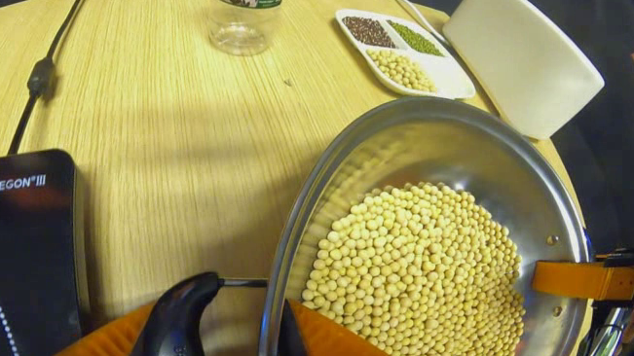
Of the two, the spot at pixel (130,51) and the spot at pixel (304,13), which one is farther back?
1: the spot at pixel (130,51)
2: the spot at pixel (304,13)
2: the spot at pixel (304,13)

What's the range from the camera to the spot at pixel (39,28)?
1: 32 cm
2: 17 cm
2: 17 cm

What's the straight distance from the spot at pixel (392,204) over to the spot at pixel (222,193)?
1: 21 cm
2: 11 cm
2: 11 cm

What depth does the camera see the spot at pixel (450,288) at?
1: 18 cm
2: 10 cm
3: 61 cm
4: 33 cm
1: 18 cm

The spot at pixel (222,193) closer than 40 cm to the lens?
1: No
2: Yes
2: Yes

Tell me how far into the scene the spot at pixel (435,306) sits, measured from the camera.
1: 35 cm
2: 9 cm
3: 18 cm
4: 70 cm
3: 18 cm

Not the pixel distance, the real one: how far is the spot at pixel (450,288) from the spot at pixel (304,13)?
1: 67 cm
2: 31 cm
2: 31 cm

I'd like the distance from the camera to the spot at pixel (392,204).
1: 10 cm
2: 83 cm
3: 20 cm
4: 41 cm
3: 20 cm

